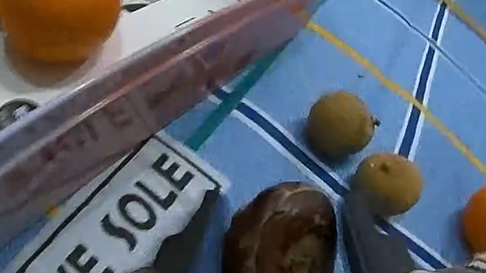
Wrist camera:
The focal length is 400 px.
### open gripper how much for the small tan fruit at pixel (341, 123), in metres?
0.027m.

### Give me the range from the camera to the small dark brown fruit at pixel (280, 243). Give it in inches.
4.0in.

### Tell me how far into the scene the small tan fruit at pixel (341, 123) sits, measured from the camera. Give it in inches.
6.1in.

